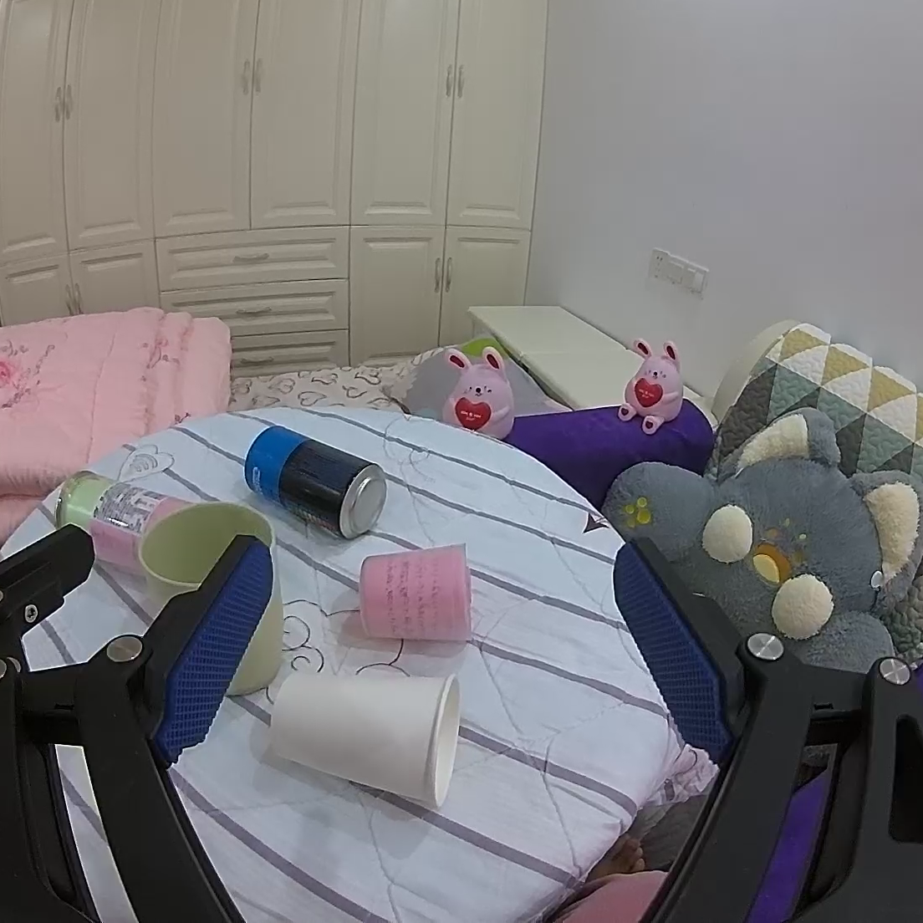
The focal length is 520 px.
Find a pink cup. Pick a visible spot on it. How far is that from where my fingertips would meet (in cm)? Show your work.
Where the fingertips would meet: pixel (445, 551), depth ~ 12.9 cm
Pink cup: pixel (418, 591), depth ~ 29.8 cm
Forward = object depth - fingertip depth = 29.8 - 12.9 = 16.9 cm
Right of the fingertips ~ -1.5 cm
Down from the fingertips ~ 7.4 cm
Total distance = sqrt(forward**2 + right**2 + down**2) = sqrt(16.9**2 + (-1.5)**2 + 7.4**2) = 18.5 cm
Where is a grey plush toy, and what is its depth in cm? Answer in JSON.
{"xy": [776, 548], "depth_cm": 62.3}
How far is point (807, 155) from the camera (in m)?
0.826
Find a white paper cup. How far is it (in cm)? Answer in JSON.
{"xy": [366, 736], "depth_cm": 20.1}
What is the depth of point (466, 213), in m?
2.041
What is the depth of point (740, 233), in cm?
107.8
